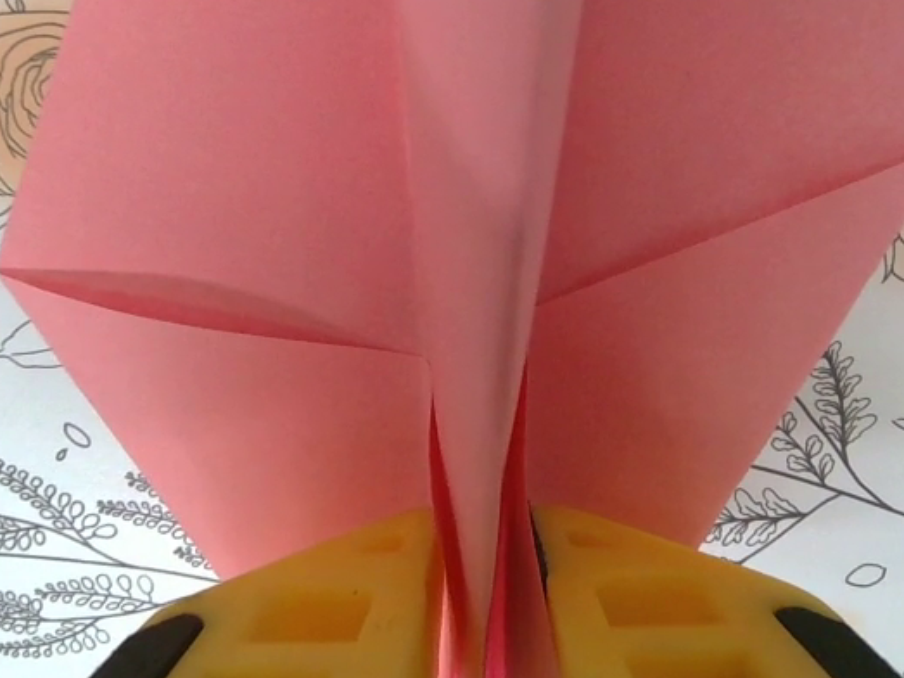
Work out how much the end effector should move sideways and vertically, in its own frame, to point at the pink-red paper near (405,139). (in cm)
To line the gripper up with the pink-red paper near (405,139) in its own frame, it should move 1.0 cm left and 5.3 cm up.

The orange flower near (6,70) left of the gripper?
yes

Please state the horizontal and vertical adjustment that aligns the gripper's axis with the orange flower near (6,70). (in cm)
The in-plane displacement from the gripper axis to the orange flower near (6,70) amounts to 6.2 cm left and 5.9 cm up.

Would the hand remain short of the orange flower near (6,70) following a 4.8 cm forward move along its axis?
no

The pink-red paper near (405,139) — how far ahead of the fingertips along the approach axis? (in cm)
To be level with the pink-red paper near (405,139), the gripper must still advance 1.0 cm.

